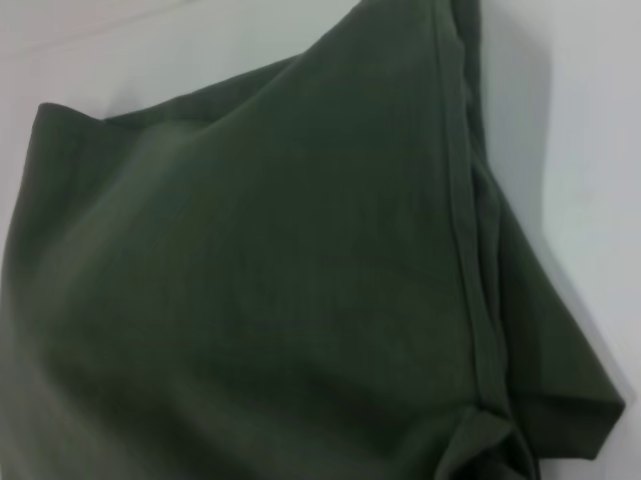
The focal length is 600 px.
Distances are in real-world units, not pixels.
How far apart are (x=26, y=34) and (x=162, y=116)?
17.4 centimetres

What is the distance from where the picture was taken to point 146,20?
1.231ft

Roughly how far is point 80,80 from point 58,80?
22 millimetres

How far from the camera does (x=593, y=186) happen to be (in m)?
0.22

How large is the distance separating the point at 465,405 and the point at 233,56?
8.88 inches

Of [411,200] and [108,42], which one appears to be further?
[108,42]

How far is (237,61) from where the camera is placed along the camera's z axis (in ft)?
1.08

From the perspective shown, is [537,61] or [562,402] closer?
[562,402]

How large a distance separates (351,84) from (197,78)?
0.13m

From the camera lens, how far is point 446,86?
0.23m

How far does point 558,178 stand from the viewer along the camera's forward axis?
23.0 cm

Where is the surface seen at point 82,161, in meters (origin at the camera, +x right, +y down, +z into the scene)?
(-0.134, -0.045, 0.337)

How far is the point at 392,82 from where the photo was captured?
0.23 metres

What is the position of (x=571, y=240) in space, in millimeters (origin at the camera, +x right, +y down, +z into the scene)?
(88, -1, 221)

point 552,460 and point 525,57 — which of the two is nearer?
point 552,460

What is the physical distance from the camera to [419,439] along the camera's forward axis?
0.647 feet

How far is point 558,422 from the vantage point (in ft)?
0.66
